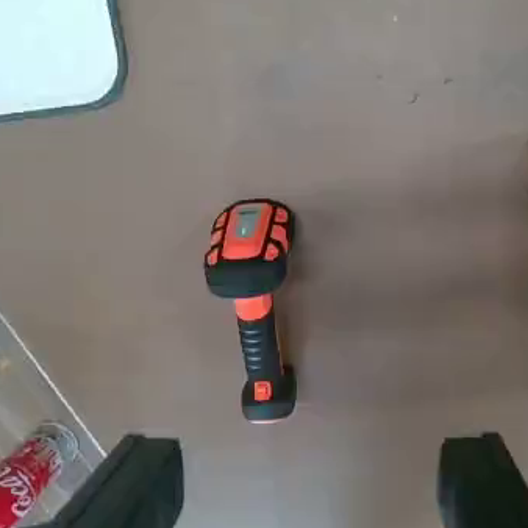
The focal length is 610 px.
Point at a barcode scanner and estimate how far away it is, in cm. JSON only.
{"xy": [246, 261], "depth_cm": 49.4}
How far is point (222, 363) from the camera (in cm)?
61.7
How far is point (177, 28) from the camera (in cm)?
54.0
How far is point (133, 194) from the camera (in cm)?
57.9
